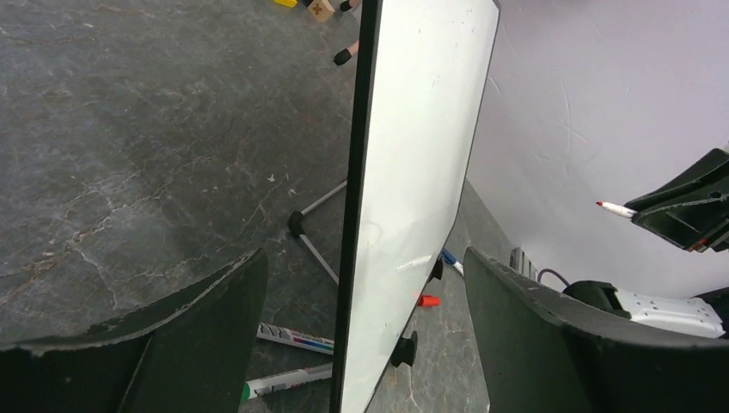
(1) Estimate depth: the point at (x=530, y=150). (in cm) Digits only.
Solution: 84.1
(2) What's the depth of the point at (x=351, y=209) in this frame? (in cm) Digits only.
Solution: 15.0
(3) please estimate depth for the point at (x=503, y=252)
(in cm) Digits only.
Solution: 79.7
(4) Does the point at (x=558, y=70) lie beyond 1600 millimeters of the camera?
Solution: no
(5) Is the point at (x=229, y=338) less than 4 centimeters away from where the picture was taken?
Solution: no
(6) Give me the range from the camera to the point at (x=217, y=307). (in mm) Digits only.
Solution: 93
